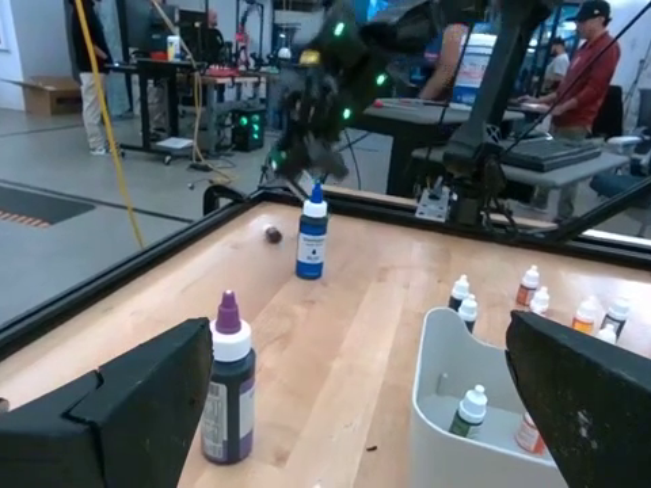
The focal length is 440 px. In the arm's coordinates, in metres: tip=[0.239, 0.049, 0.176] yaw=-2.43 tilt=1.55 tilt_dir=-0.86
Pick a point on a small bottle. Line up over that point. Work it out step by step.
Small bottle: pixel (313, 218)
Going straight down, the gripper lands: below the picture
Error right in the picture ≈ -0.004 m
Error up in the picture ≈ 0.376 m
Picture right, in the arm's axes = (cos(yaw), sin(yaw)) = (cos(-2.43), sin(-2.43)) = (-0.757, -0.653)
Picture up, in the arm's axes = (-sin(yaw), cos(yaw)) = (0.653, -0.757)
Move = error right × picture right + error up × picture up = -0.004 × (-0.757, -0.653) + 0.376 × (0.653, -0.757) = (0.249, -0.282) m
New position = tip + move = (0.239, 0.049) + (0.249, -0.282) = (0.488, -0.233) m
Distance to move = √(0.249² + (-0.282)²) = 0.376 m
Already lined up (within 0.02 m)? 0.376 ≥ 0.02, so no
